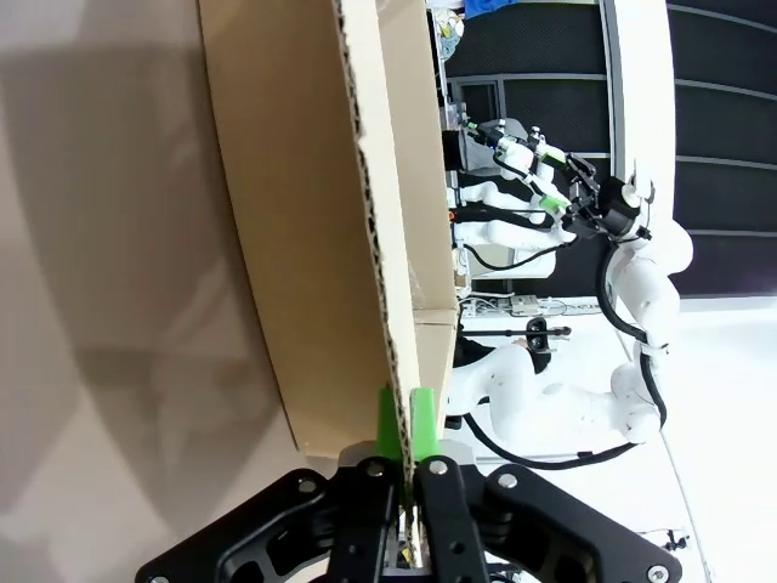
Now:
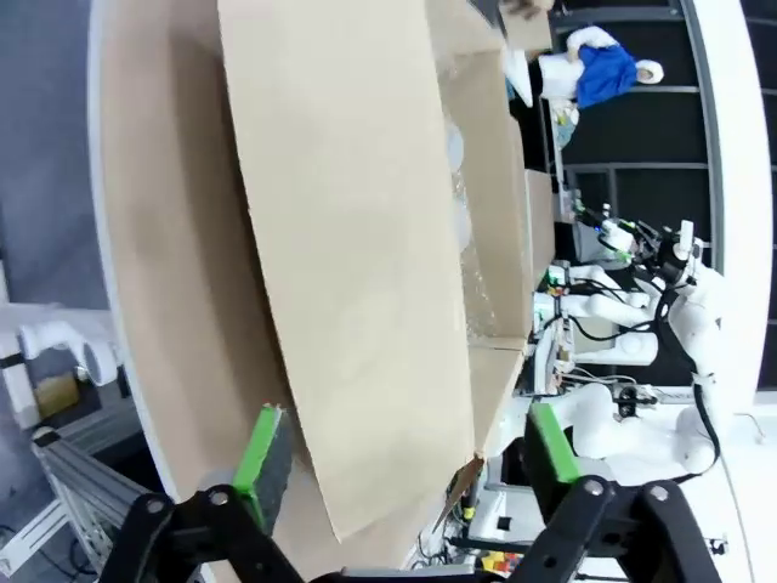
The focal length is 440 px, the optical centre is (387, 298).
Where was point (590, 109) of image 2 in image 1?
[477, 20]
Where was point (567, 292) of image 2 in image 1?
[460, 216]
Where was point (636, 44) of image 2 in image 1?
out of view
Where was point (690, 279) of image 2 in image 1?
[642, 232]
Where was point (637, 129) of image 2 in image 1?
[529, 39]
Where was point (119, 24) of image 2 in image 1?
out of view
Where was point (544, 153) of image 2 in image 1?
hidden
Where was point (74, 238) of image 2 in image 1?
out of view
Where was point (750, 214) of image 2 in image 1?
[652, 126]
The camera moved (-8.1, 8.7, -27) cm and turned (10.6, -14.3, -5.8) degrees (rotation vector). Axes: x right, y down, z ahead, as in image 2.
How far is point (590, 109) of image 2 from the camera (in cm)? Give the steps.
Same point in image 1: (477, 20)
Lens distortion: too large to triangulate
Depth by eye ≈ 408.1 cm
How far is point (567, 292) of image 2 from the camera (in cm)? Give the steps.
Same point in image 1: (460, 216)
Lens distortion: too large to triangulate
Depth by eye ≈ 237.9 cm
